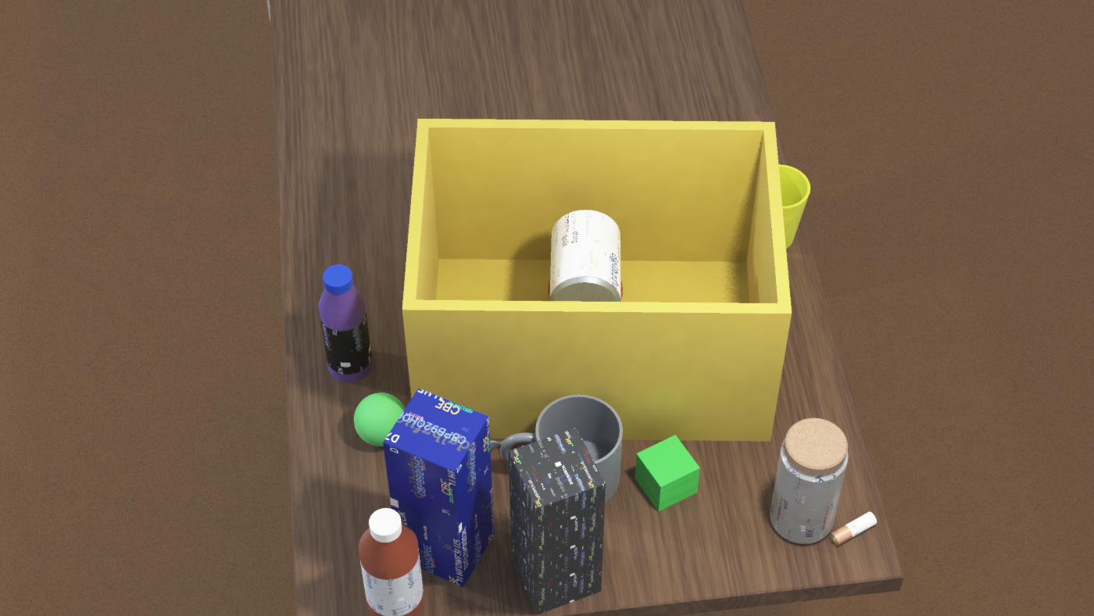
What's the distance between the box near x=442, y=482 and the bottle near x=345, y=326 in m? 0.29
Is the camera more than 0.8m away from the bottle near x=345, y=326? Reply YES or NO. YES
Estimate the real-world distance between the point at x=760, y=216 and the can near x=585, y=258. In m, please. 0.20
Can you estimate how far the point at x=859, y=406 is from the point at x=210, y=481 in m? 1.09
Estimate, in the real 3D scene, the distance from the point at x=684, y=367 to the point at x=620, y=223. In m, please. 0.26
the depth at the can near x=585, y=258 in m? 1.89
